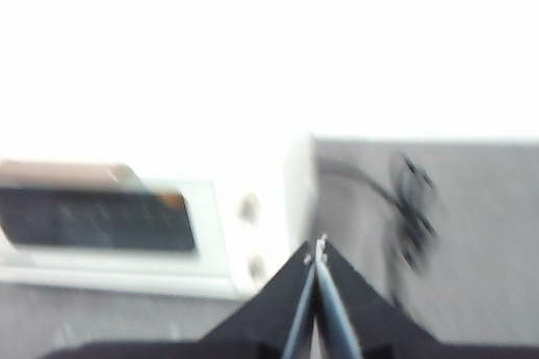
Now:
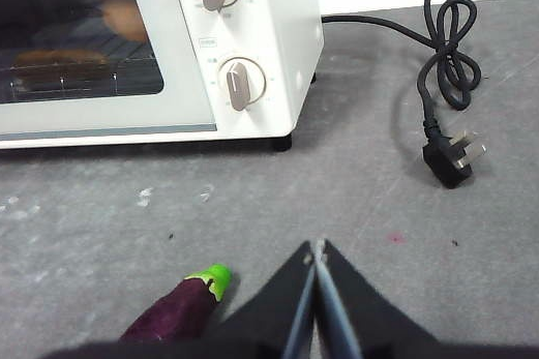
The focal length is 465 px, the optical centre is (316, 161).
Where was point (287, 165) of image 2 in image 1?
hidden
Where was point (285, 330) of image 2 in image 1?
on the gripper
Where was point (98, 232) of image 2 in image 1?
out of view
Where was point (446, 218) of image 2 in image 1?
out of view
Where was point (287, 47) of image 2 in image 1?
[290, 232]
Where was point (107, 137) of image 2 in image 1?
[146, 280]
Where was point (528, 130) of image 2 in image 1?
[461, 297]
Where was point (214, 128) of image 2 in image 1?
[231, 283]
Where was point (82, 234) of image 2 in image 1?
out of view
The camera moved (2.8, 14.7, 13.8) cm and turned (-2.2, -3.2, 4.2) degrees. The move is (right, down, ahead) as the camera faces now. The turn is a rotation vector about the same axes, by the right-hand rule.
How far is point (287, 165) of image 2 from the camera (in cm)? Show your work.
Match in image 1: hidden, so can't triangulate
Depth by eye ~ 39.1 cm
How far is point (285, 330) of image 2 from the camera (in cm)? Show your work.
Match in image 1: it moves with the camera, so can't triangulate
Depth by eye ~ 8.3 cm
